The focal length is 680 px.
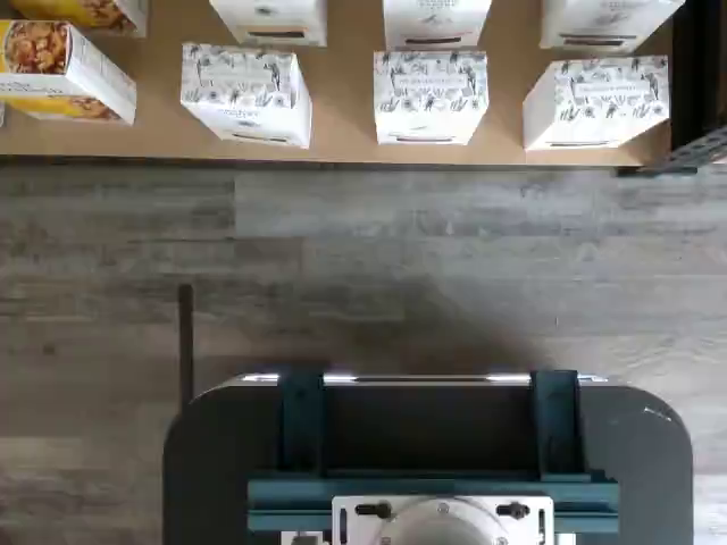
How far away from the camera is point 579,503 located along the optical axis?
1.918 ft

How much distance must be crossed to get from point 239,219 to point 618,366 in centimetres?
58.4

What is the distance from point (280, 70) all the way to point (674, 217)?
23.40 inches

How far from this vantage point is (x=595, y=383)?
0.65m

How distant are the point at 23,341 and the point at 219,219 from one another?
1.103 feet

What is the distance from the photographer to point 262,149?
0.92m

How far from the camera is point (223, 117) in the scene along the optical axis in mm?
799

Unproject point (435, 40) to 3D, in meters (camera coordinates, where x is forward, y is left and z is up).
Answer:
(0.881, -0.080, 0.313)

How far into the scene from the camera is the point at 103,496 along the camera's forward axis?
1001 millimetres

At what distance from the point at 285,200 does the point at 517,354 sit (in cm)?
40.3

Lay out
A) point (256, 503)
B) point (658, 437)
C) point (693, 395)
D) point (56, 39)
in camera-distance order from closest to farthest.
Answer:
point (256, 503) < point (658, 437) < point (56, 39) < point (693, 395)

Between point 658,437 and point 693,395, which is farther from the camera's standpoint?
point 693,395

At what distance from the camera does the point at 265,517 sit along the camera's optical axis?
597 millimetres

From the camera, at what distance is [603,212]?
98.2cm

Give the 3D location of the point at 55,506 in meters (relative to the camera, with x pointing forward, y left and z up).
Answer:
(1.003, 0.463, -0.323)

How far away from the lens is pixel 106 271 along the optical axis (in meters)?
1.00

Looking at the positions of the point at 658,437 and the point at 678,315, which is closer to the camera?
the point at 658,437

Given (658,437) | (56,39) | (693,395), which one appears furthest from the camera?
(693,395)

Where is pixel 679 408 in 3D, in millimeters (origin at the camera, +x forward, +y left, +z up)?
(976, -434, -174)

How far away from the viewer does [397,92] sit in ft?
2.43

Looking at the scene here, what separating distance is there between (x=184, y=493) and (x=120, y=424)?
15.37 inches

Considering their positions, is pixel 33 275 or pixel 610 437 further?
pixel 33 275

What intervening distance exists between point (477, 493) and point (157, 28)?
0.74 meters
